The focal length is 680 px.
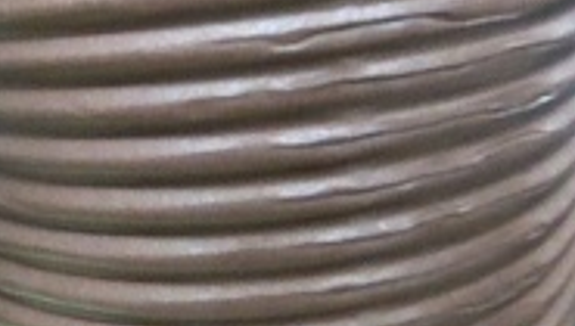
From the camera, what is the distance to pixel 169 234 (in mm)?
58

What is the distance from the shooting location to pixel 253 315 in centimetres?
6.0

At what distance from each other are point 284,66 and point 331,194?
0.01m

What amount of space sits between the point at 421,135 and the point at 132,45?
1.01 inches

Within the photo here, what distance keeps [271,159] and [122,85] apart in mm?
14

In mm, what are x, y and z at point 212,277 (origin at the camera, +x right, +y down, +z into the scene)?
(-7, 10, 59)

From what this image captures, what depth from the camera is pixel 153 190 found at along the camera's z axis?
58 mm

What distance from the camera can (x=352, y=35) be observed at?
5.5 cm

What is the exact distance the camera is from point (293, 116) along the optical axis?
56 millimetres

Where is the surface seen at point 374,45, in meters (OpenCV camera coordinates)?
(0.007, -0.010, 0.056)

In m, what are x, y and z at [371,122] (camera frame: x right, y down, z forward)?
(0.007, -0.003, 0.058)

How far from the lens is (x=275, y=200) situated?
58 mm

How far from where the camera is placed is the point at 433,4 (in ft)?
0.19

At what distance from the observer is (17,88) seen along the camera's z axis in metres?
0.06

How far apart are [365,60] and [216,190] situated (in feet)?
0.05

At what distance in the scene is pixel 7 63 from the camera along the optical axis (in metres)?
0.06
